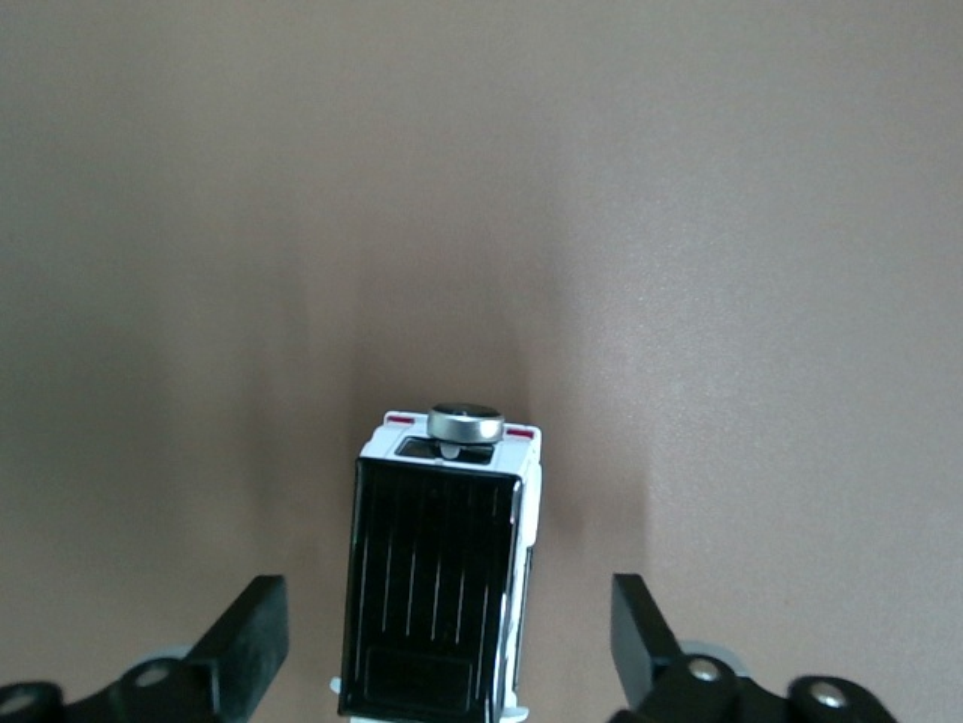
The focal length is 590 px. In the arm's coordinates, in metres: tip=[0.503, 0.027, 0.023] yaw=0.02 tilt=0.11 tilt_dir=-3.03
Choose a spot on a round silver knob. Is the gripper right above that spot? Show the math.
Round silver knob: pixel (465, 422)
Going straight down, the gripper lands at: (449, 588)
Error right in the image ~ 0.006 m
Error up in the image ~ 0.049 m
Image right, in the arm's axes = (cos(yaw), sin(yaw)) = (cos(0.02), sin(0.02)) = (1.000, 0.020)
Image up, in the arm's axes = (-sin(yaw), cos(yaw)) = (-0.020, 1.000)
Move = error right * image right + error up * image up = 0.006 * (1.000, 0.020) + 0.049 * (-0.020, 1.000) = (0.005, 0.049) m
Target = tip + move = (0.503, 0.027) + (0.005, 0.049) = (0.508, 0.076) m
Distance to move = sqrt(0.005**2 + 0.049**2) = 0.049 m
Lined up (within 0.02 m)? 0.049 >= 0.02, so no
